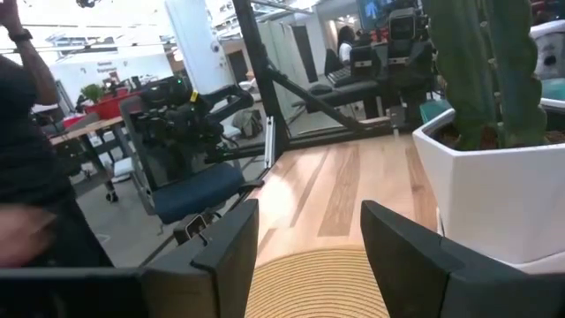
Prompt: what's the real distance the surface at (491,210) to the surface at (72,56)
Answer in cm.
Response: 516

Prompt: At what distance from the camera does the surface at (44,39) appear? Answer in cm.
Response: 388

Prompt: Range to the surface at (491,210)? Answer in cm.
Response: 24

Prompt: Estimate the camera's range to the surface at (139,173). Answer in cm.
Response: 158

